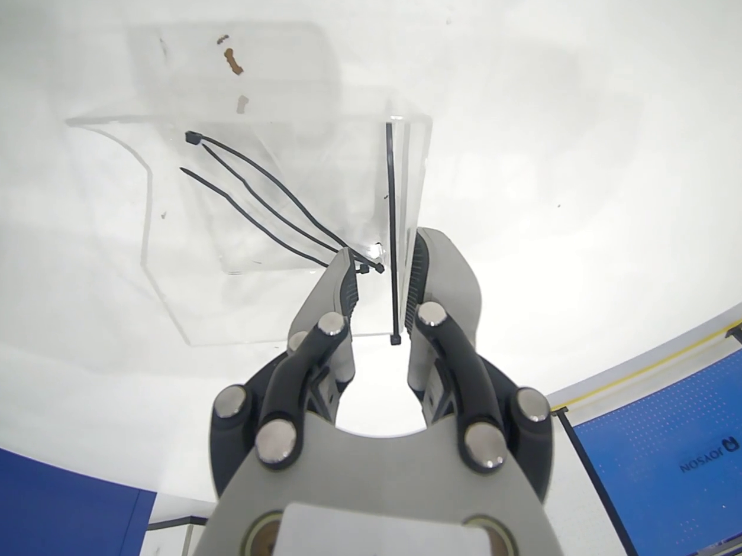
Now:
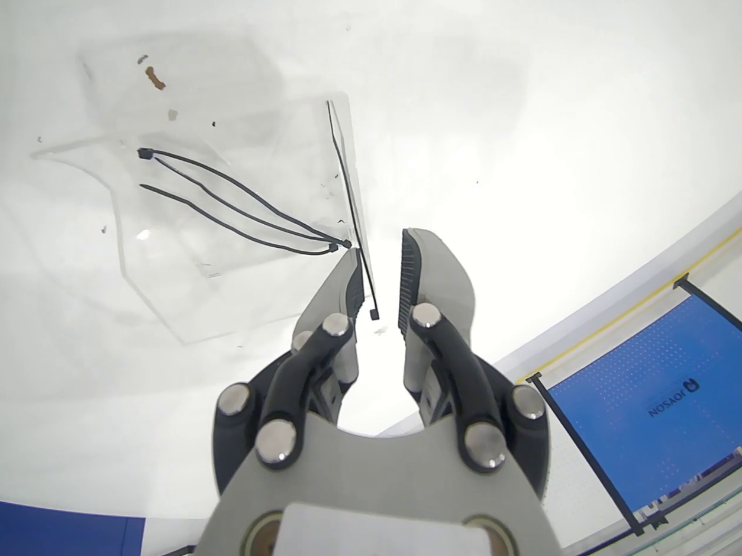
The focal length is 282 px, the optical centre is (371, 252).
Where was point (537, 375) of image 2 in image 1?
[563, 410]
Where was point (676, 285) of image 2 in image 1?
[728, 334]
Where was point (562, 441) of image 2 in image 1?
[580, 481]
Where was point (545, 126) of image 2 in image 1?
[647, 152]
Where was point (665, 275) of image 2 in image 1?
[719, 322]
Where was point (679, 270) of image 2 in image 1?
[734, 317]
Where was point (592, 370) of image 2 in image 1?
[626, 414]
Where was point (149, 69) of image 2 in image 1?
[228, 51]
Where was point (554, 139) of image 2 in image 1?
[654, 168]
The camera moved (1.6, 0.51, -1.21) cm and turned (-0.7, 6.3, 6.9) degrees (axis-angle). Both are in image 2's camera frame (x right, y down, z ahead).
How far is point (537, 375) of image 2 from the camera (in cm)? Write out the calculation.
In image 1: (563, 410)
Lens distortion: small
Without the rotation = (563, 410) rotated by (0.7, -6.3, -6.9) degrees = (535, 375)
Parallax in x = 535 − 537 = -2 px, too small to triangulate
Depth ≈ 251.6 cm
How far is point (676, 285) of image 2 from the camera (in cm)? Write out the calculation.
In image 1: (728, 334)
Lens distortion: too large to triangulate
Depth ≈ 225.9 cm
